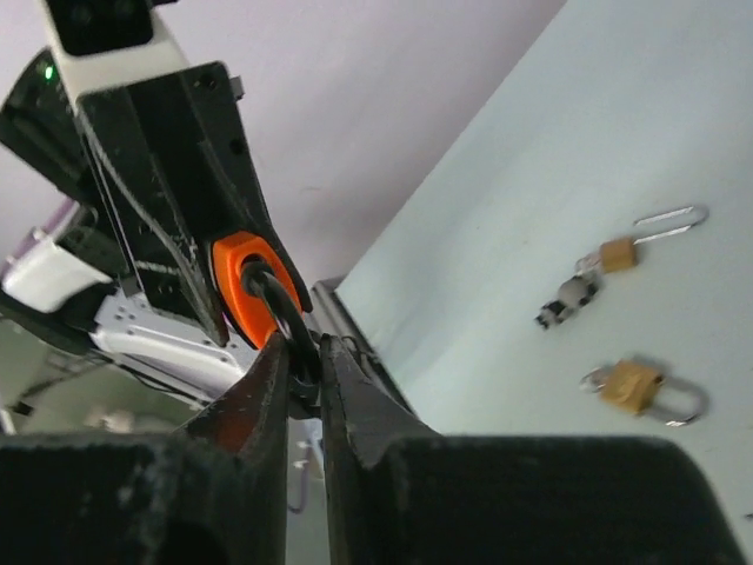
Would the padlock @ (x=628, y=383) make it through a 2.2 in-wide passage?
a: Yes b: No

a

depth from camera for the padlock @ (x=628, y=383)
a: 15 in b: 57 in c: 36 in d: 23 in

a

